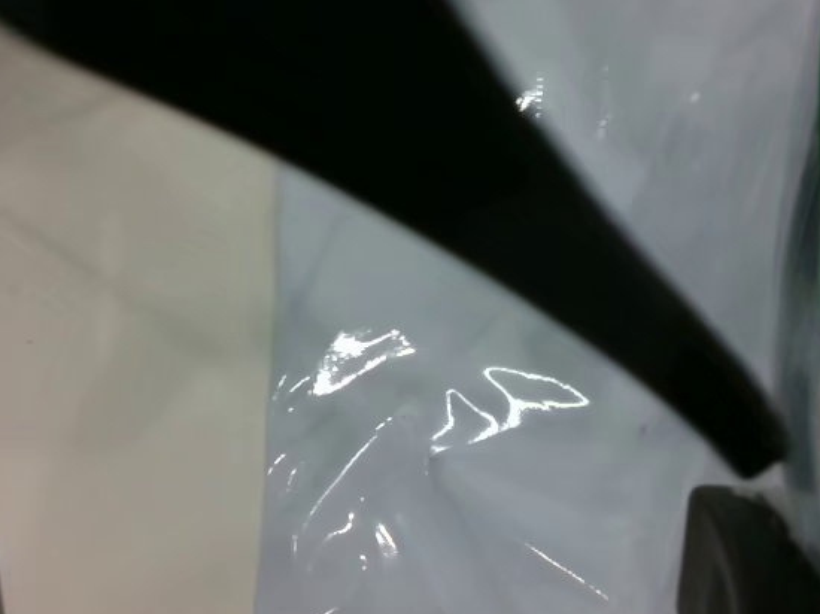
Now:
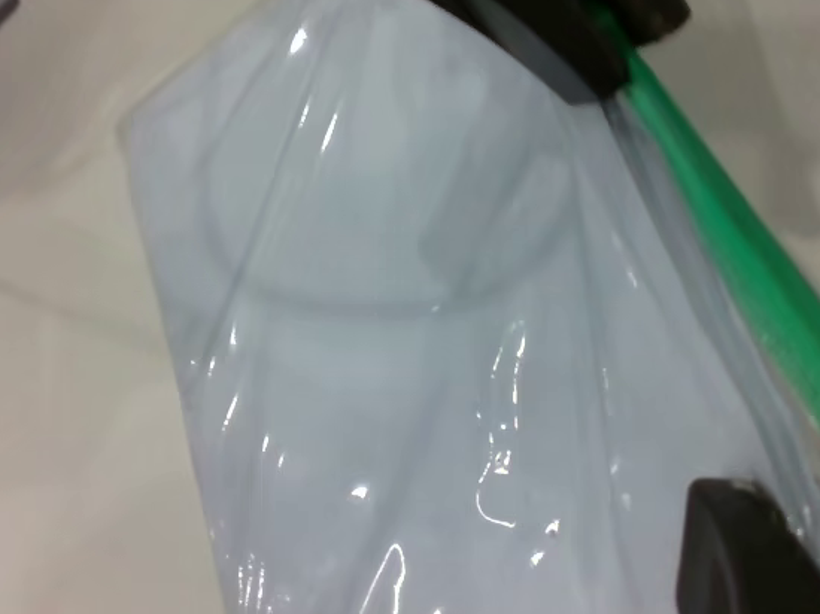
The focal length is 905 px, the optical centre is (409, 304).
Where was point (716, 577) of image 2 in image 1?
on the gripper
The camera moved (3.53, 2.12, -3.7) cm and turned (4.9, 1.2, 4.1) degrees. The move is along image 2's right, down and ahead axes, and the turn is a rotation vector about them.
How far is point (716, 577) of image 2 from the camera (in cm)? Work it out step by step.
Same point in image 1: it moves with the camera, so can't triangulate
Depth ≈ 9.9 cm
